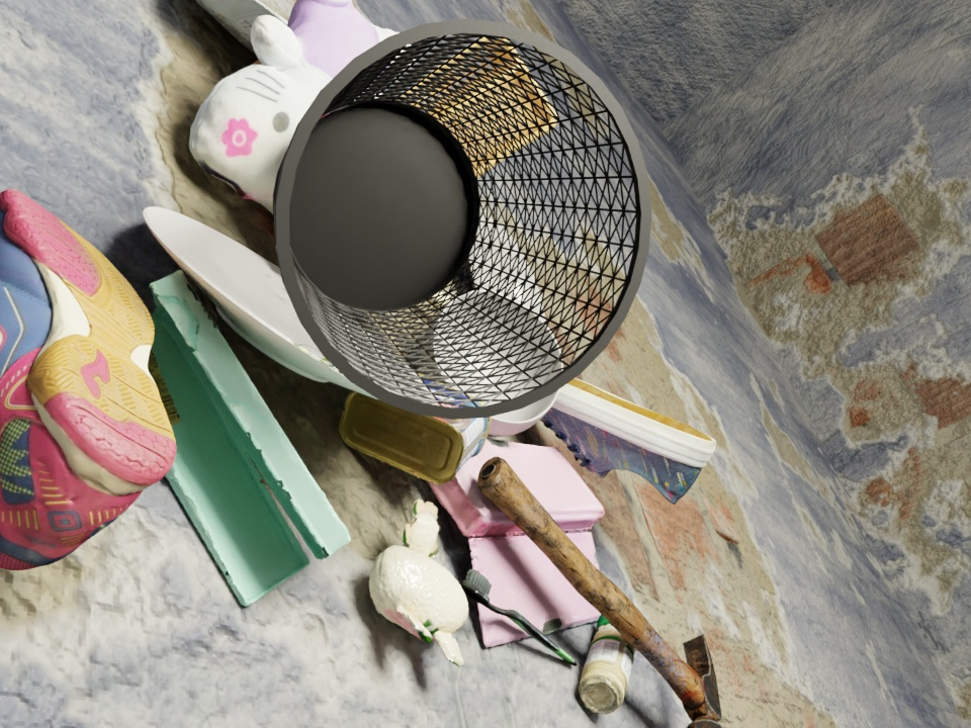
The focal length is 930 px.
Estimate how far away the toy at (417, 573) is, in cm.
62.2
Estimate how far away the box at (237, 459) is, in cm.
54.6
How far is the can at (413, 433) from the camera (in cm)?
69.4
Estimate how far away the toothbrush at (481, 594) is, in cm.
71.8
